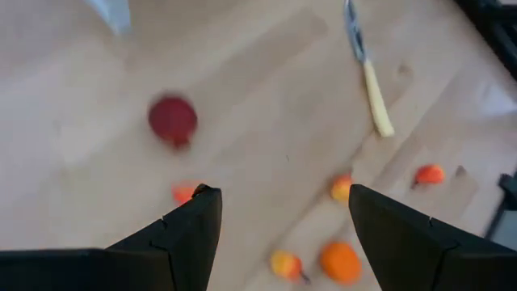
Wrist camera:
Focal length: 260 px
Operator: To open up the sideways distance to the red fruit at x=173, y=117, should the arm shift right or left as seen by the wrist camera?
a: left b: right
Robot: b
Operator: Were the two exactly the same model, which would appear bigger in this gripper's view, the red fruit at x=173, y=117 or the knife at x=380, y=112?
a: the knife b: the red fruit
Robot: b
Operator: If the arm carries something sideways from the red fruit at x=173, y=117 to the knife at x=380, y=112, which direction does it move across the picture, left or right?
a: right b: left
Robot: a
